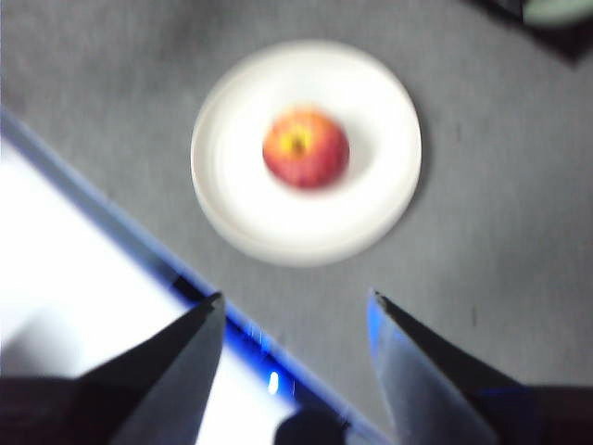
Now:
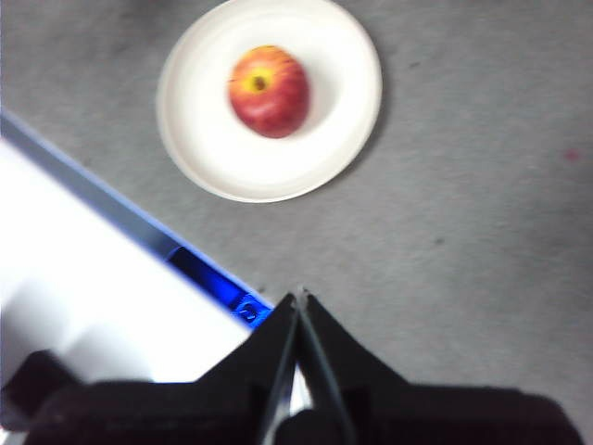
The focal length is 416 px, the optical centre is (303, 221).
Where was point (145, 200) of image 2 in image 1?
[168, 241]
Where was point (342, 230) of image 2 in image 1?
[370, 296]
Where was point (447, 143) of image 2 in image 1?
[491, 215]
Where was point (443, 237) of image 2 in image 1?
[478, 317]
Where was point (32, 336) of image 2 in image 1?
[39, 371]
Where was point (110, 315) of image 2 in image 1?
hidden
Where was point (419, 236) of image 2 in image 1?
[452, 313]
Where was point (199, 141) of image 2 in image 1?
[230, 186]
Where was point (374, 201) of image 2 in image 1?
[407, 269]
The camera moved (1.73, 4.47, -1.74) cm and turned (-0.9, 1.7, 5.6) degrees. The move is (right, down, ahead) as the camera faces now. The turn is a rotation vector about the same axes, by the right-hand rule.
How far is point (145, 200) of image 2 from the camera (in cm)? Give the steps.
Match in image 1: (168, 241)
Lens distortion: small
Corrected for the turn = (168, 241) rotated by (0.9, -1.7, -5.6) degrees = (157, 248)
Parallax in y = 248 − 200 = 48 px
Pixels from centre = 248 − 221 = 27 px
Depth = (focal length × move down − pixels from centre × move ahead) ÷ parallax = (416 × 4.47 − 27 × (-1.74)) ÷ 48 = (1859.52 − (-46.98)) ÷ 48 = 1906.5 ÷ 48 = 39.7 cm
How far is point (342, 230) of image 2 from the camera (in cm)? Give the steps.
Match in image 1: (370, 296)
Lens distortion: small
Corrected for the turn = (370, 296) rotated by (0.9, -1.7, -5.6) degrees = (364, 283)
Parallax in y = 283 − 230 = 53 px
Pixels from centre = 283 − 221 = 62 px
Depth = (focal length × move down − pixels from centre × move ahead) ÷ parallax = (416 × 4.47 − 62 × (-1.74)) ÷ 53 = (1859.52 − (-107.88)) ÷ 53 = 1967.4 ÷ 53 = 37.1 cm
